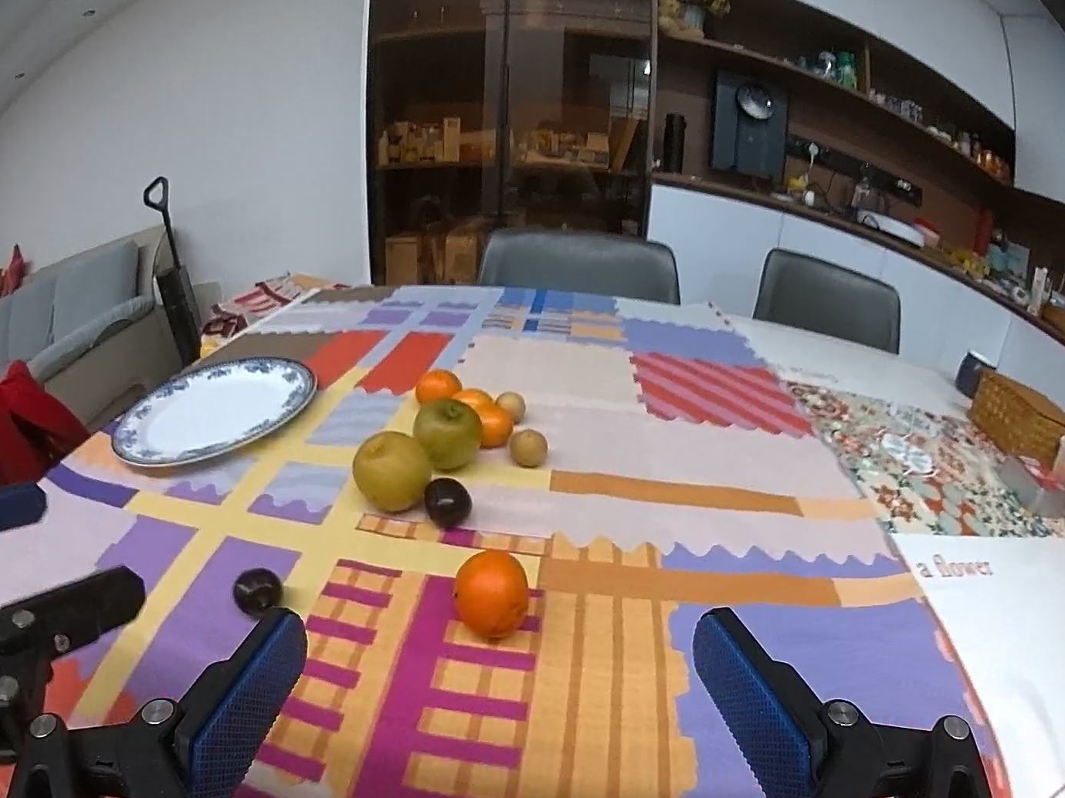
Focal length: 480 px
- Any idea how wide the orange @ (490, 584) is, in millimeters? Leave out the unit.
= 34
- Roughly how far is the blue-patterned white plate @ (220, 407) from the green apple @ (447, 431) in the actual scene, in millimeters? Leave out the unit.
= 266
